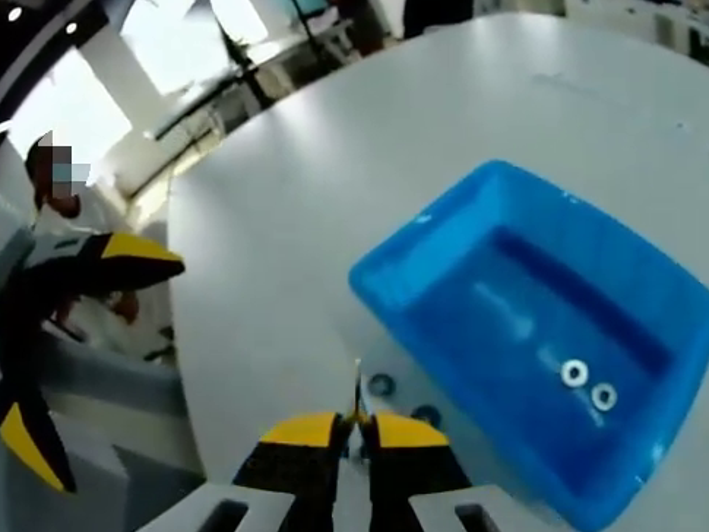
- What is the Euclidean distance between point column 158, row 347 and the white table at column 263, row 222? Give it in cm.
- My estimate is 77.5cm.
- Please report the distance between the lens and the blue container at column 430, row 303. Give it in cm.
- About 19.0cm from the camera.
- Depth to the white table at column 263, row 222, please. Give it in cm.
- That's 32.5cm.
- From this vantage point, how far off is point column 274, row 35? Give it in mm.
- It's about 3076mm away.
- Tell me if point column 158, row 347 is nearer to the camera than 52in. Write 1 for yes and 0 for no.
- 1
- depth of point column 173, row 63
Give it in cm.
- I'd say 267.8cm.
